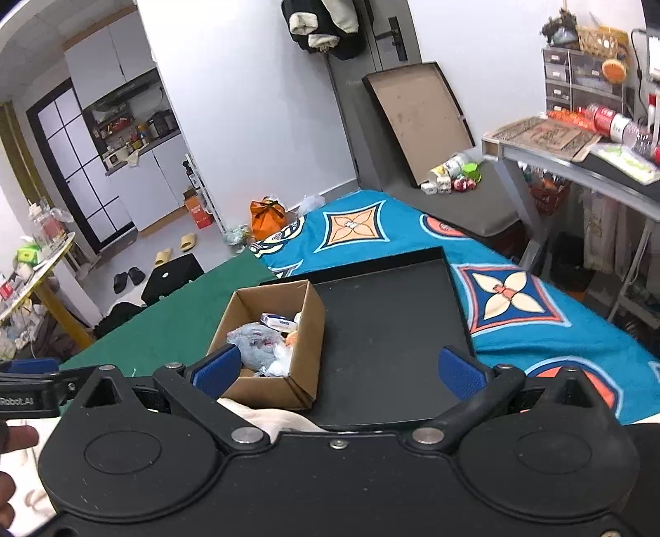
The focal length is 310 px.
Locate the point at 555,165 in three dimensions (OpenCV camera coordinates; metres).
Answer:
(0.350, -0.172, 0.386)

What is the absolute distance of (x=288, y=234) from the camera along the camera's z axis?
859 millimetres

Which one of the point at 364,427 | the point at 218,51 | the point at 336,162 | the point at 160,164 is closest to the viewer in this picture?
the point at 364,427

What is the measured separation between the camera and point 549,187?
638 mm

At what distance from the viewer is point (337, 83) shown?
1577mm

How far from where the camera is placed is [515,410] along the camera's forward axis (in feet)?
0.249

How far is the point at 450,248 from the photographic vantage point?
0.618m

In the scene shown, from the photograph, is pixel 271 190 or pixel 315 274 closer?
pixel 315 274

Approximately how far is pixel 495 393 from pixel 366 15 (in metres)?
1.519

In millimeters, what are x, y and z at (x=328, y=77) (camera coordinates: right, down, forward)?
(-65, -1150, 1570)

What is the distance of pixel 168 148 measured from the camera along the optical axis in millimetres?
2250

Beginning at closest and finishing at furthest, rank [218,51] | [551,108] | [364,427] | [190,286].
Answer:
1. [364,427]
2. [551,108]
3. [190,286]
4. [218,51]

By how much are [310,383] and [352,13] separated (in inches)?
55.09

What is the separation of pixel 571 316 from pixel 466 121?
875 mm

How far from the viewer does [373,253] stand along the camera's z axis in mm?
693

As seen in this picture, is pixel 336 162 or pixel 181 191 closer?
pixel 336 162

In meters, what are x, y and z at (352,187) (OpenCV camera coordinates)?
(0.090, -0.562, 2.015)

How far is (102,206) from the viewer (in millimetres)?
2501

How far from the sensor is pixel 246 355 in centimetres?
46.5

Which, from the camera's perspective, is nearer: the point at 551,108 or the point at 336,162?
the point at 551,108

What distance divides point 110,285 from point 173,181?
1.082 metres

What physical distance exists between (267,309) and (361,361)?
203 millimetres

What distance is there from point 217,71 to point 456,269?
4.987 feet
